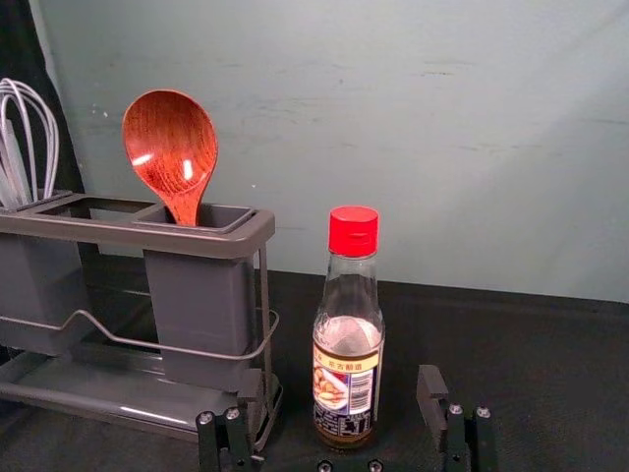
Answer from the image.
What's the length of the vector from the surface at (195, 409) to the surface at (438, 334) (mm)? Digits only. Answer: 251
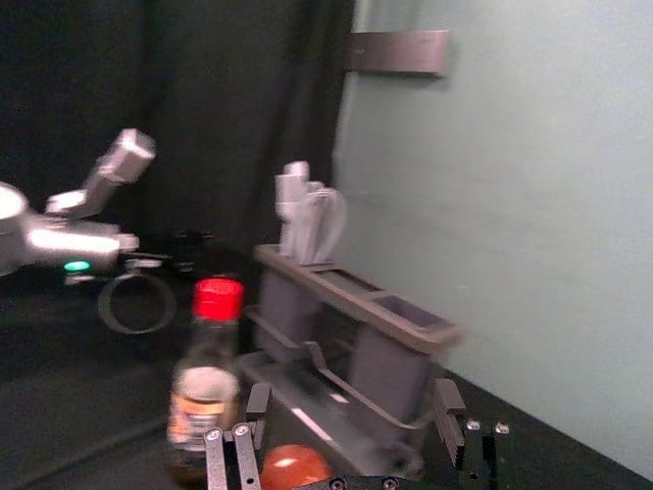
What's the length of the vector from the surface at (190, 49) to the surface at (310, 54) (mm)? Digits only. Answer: 286
